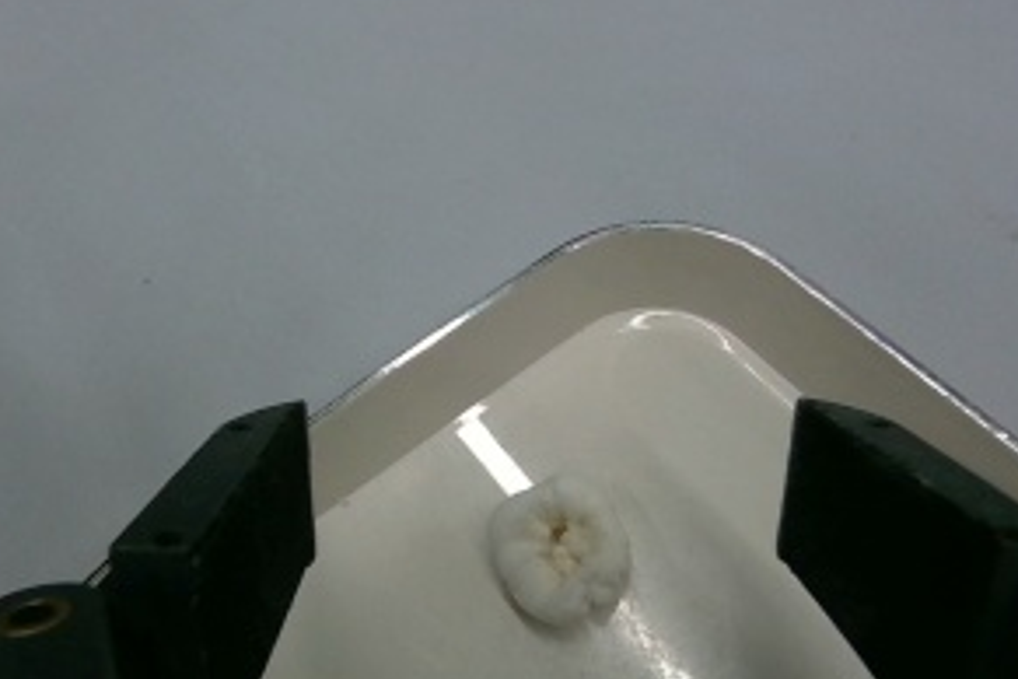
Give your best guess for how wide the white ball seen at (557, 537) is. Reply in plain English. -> Side to side, the width of the white ball seen at (557, 537) is about 2.0 cm.
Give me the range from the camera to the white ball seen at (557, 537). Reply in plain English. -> The estimated depth of the white ball seen at (557, 537) from the camera is 12.1 cm.
